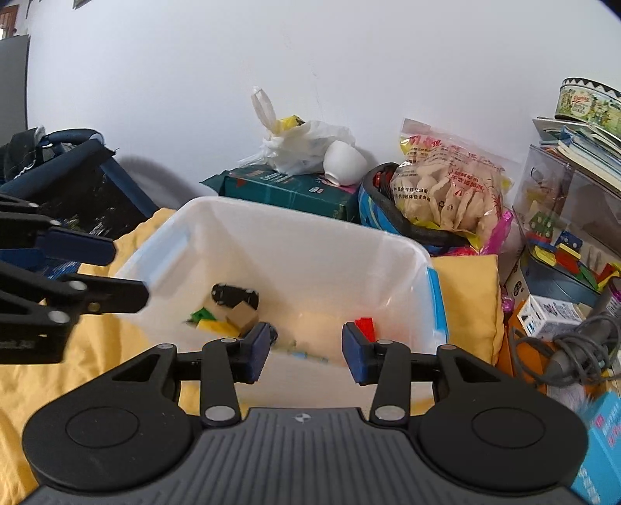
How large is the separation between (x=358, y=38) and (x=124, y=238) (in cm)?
61.9

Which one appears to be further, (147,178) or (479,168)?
(147,178)

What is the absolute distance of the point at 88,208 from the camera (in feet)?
2.457

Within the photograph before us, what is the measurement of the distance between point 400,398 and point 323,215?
480 mm

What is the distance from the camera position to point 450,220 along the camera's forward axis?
450 millimetres

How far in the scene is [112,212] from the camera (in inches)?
33.26

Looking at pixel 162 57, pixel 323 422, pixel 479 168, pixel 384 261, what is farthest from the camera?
pixel 162 57

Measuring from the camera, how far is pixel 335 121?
24.25 inches

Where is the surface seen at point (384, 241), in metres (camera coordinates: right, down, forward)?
(0.082, -0.022, 0.304)

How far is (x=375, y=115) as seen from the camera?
0.573 m

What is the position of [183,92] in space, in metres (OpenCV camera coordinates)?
(-0.374, -0.507, 0.701)

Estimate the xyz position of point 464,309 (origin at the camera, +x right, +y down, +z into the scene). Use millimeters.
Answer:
(214, 65, 353)

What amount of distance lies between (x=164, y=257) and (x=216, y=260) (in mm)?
93

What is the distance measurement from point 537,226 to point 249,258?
18.54 inches

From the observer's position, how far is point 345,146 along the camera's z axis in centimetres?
54.1

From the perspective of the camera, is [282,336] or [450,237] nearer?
[282,336]

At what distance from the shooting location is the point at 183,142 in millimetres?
800

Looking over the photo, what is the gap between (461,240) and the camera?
1.523 feet

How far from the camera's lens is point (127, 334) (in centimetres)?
30.6

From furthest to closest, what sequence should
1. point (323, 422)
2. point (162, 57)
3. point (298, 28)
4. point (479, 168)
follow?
point (162, 57) → point (298, 28) → point (479, 168) → point (323, 422)

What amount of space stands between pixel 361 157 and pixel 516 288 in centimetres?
42.7

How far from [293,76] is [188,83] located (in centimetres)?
34.0
